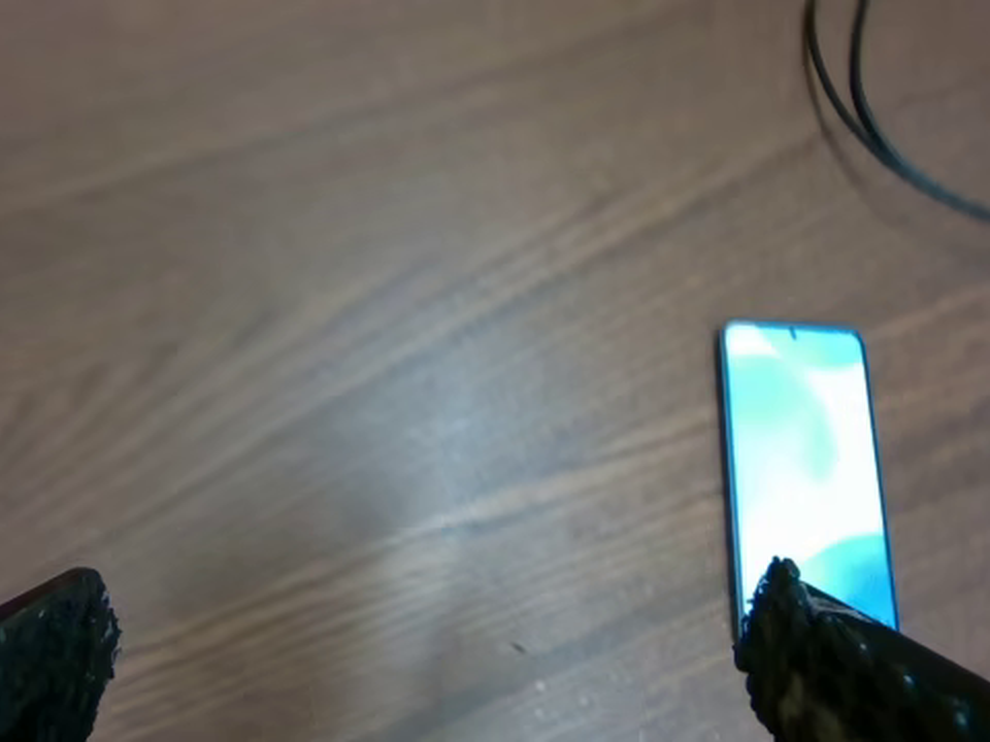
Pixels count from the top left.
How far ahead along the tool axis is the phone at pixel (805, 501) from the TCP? 18.4 cm.
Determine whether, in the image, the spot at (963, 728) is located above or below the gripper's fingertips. Below.
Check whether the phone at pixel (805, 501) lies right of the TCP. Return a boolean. True
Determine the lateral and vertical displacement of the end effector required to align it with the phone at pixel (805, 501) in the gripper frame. 17.0 cm right, then 11.9 cm down.
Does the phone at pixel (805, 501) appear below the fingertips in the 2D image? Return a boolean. False.
